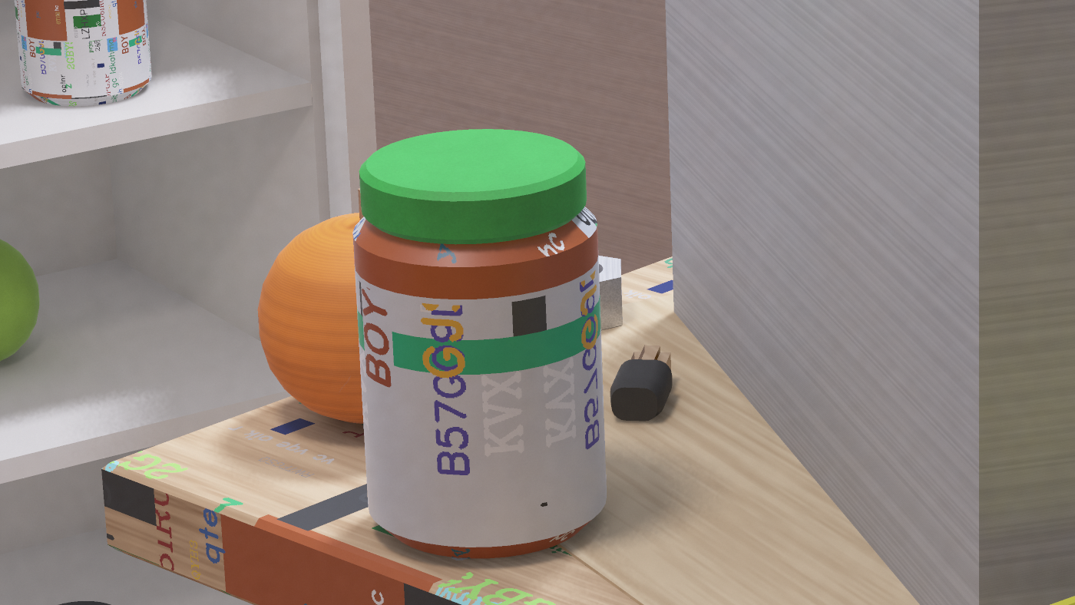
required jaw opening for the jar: 6.8 cm
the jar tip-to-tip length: 12.2 cm
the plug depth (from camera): 118.0 cm
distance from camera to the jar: 106.0 cm
